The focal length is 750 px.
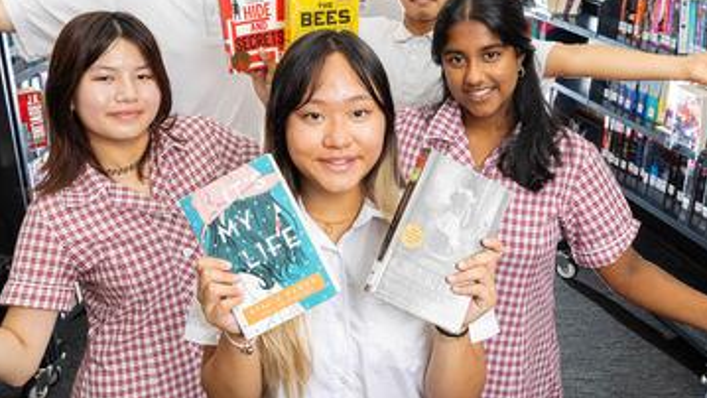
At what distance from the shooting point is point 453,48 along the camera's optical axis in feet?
5.54

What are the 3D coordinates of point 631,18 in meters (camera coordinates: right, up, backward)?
(1.39, 0.91, -3.78)

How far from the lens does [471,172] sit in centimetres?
116

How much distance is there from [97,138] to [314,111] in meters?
0.59

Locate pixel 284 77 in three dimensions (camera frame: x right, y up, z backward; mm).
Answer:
(-116, 203, -1242)

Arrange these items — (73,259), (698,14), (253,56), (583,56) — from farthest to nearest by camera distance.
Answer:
(698,14) > (583,56) > (253,56) > (73,259)

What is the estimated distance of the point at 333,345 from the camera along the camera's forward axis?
1269 millimetres

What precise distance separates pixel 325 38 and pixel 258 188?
0.94 ft

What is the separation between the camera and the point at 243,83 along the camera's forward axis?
233 centimetres

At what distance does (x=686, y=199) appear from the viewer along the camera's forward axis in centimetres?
360

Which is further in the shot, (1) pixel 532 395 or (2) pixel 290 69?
(1) pixel 532 395

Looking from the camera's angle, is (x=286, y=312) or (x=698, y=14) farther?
(x=698, y=14)

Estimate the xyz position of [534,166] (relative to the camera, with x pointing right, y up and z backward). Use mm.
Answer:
(389, 72, -1634)

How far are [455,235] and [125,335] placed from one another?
783 mm

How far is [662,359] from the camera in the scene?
3593 mm

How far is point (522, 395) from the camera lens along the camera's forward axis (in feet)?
5.90

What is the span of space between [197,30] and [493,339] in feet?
4.15

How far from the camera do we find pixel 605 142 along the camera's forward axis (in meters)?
4.14

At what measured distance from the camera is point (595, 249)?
1.70 m

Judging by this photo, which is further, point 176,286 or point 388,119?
point 176,286

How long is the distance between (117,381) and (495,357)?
0.84 m

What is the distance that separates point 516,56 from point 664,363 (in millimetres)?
2410

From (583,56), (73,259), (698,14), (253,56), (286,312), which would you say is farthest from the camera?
(698,14)
